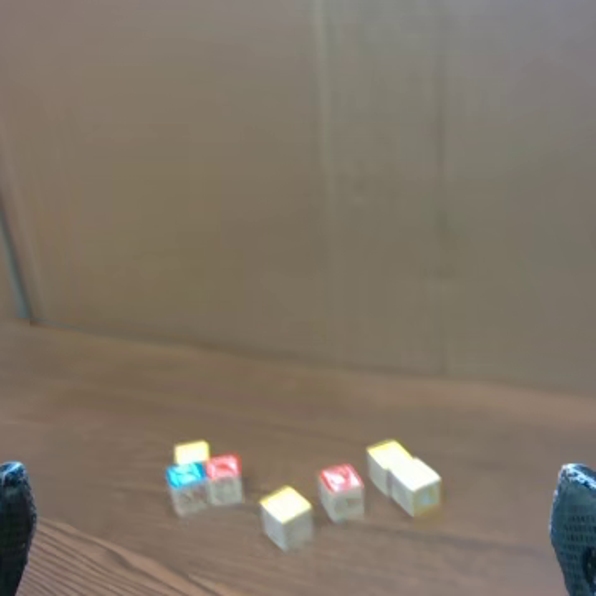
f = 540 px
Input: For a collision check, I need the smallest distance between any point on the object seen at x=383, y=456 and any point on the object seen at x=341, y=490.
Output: 0.023m.
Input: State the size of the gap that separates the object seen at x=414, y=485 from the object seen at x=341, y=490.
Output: 0.026m.
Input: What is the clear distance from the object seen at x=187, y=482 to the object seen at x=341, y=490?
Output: 0.100m.
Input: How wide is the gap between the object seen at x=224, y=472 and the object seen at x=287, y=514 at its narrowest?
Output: 0.046m.
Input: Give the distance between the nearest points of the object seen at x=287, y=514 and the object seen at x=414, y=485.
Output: 0.074m.
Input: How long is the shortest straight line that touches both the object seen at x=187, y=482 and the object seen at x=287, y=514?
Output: 0.063m.
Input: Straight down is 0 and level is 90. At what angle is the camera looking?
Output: 72°.
